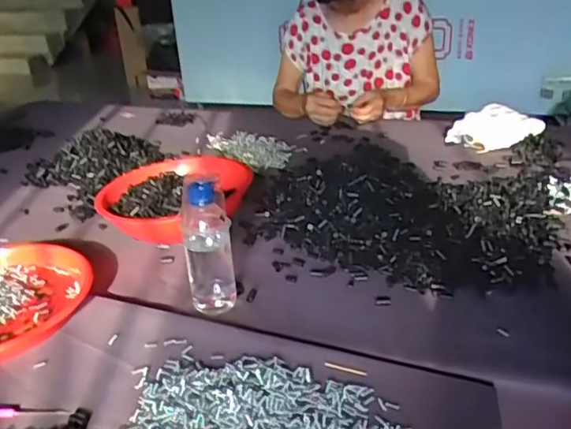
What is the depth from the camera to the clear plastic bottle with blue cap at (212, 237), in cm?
71.5
